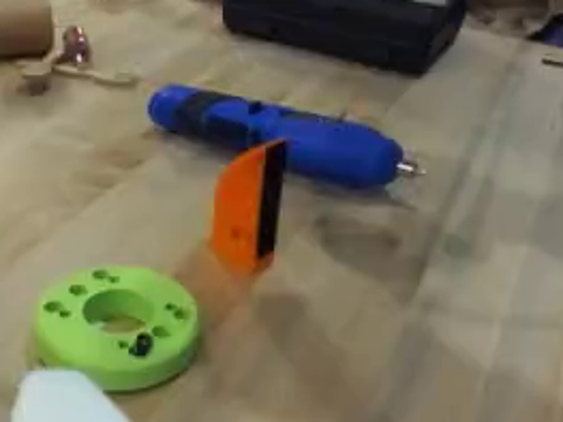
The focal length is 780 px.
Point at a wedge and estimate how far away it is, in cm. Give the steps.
Pixel: (249, 206)
Opposite edges: (214, 202), (279, 211)
Span in pixels = √((279 - 214)² + (211 - 202)²) = 66 px
Actual span ≈ 4.1 cm
Depth = focal length × actual span / span in pixels = 780 × 4.1 / 66 = 48.5 cm
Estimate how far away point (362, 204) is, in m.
0.571
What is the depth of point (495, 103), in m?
0.747
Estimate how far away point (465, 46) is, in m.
0.877
